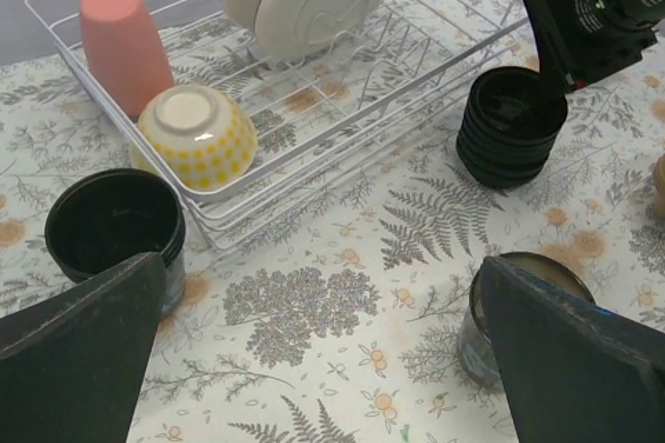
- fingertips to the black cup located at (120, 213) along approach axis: 16.8 cm.
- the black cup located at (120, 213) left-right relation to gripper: Left.
